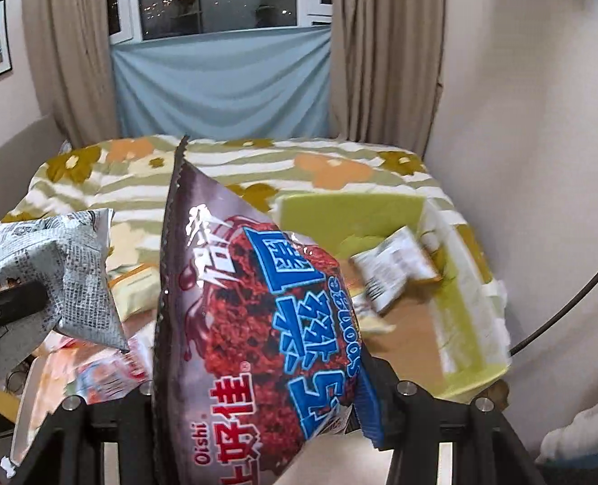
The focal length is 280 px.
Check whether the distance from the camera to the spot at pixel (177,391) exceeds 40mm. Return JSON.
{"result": true}
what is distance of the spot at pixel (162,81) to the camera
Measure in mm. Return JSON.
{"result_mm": 1236}
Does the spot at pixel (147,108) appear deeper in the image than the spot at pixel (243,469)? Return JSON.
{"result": true}
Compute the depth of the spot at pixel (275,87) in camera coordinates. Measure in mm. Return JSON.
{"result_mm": 1359}
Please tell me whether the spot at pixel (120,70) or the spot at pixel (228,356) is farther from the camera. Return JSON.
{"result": "spot at pixel (120,70)"}
